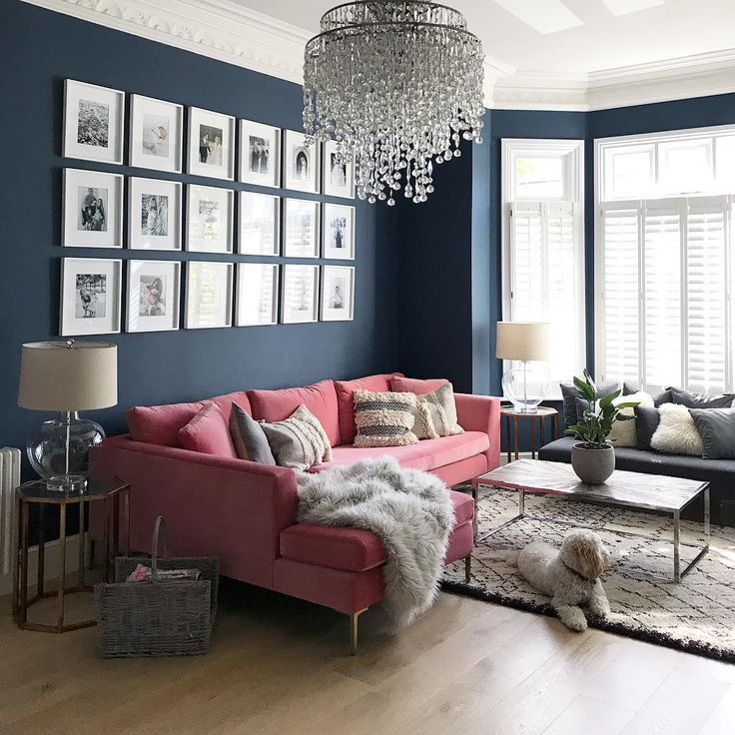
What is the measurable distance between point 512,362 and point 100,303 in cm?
349

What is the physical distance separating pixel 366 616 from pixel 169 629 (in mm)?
872

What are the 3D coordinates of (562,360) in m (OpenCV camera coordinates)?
(1.57, -0.06, 6.57)

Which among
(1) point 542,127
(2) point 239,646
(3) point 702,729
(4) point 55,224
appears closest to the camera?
(3) point 702,729

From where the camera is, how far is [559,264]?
6.52 meters

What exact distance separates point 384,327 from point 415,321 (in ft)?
0.88

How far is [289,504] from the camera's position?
350cm

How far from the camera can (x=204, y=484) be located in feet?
12.2

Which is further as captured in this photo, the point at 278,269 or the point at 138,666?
the point at 278,269

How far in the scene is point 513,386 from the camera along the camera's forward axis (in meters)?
6.41

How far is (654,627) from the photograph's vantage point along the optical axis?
3.48 meters

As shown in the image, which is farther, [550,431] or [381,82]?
[550,431]

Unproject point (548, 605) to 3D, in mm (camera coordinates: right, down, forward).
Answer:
(825, 1084, 3709)

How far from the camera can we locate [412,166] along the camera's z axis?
6855mm

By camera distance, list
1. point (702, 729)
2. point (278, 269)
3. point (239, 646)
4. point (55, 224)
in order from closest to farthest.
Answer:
point (702, 729), point (239, 646), point (55, 224), point (278, 269)

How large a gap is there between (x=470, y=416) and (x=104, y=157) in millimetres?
3013

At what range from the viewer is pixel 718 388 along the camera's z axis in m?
6.02

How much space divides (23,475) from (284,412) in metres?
1.51

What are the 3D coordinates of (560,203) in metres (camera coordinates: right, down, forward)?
(1.54, -1.31, 6.50)

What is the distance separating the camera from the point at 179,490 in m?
3.80

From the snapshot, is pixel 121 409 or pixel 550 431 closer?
pixel 121 409

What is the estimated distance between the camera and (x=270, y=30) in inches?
196

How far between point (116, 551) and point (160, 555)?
204mm
